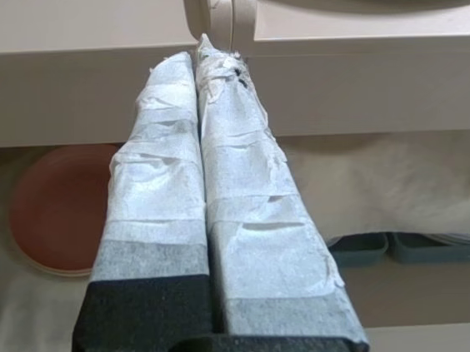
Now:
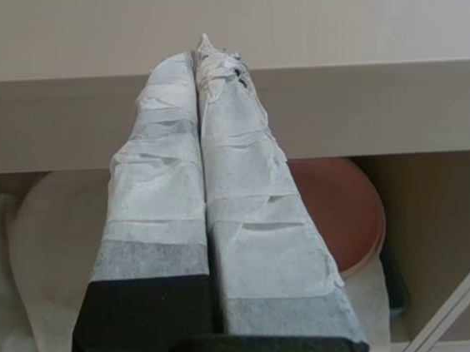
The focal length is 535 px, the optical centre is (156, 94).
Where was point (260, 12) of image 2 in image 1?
out of view
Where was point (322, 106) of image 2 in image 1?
out of view
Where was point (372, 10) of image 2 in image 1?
out of view
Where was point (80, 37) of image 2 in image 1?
out of view
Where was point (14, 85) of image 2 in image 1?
out of view
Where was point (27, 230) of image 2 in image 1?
out of view
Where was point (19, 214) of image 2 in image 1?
out of view
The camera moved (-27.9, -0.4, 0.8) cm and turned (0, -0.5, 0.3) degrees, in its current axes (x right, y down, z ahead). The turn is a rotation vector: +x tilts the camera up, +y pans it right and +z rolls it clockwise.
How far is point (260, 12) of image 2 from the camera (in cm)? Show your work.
In image 1: out of view, so can't triangulate
Estimated depth ≈ 35.0 cm
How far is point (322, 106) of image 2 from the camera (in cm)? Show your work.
In image 1: out of view, so can't triangulate
Estimated depth ≈ 33.6 cm
